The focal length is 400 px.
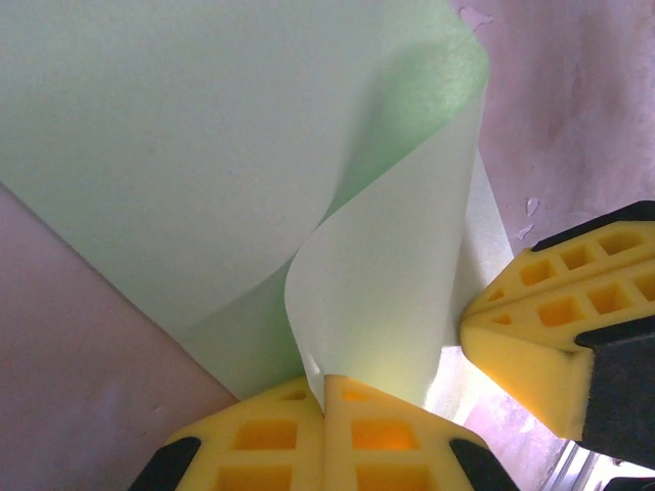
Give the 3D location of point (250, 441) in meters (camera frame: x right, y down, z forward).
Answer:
(-0.013, 0.035, 0.072)

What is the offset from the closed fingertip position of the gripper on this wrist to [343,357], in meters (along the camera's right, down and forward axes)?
(0.005, -0.008, 0.004)

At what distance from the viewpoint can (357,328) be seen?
9.9 cm

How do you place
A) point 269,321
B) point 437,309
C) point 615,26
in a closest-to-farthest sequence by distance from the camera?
point 269,321 < point 437,309 < point 615,26

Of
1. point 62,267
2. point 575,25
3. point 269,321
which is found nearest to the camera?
point 62,267

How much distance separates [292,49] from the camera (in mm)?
79

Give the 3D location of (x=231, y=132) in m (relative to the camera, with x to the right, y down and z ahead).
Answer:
(-0.016, -0.021, 0.074)

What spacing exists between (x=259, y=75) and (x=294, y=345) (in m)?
0.056

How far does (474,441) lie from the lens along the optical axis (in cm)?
6.4

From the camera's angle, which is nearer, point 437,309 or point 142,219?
point 142,219

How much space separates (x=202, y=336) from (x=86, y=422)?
0.074 ft

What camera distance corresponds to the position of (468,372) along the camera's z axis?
13.8cm

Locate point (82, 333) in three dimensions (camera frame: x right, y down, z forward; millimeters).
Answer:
(-38, 13, 63)

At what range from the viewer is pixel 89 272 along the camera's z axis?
0.205 ft

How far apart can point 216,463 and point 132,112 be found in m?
0.055

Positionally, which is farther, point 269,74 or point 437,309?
point 437,309

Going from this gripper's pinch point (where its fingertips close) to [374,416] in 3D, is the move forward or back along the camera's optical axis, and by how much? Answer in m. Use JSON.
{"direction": "back", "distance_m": 0.022}

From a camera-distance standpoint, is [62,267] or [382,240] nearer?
[62,267]

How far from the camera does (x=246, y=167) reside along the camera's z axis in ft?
0.251

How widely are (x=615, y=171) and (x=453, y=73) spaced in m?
0.147

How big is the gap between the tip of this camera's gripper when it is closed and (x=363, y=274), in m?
0.030

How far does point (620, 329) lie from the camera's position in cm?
9.3

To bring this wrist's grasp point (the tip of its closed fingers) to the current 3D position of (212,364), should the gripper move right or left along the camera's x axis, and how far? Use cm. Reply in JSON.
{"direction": "left", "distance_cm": 2.2}

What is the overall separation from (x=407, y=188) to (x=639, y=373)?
70 mm

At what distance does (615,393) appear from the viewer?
0.321 ft

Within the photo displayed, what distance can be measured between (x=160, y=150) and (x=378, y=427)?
6.1cm

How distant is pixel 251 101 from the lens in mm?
75
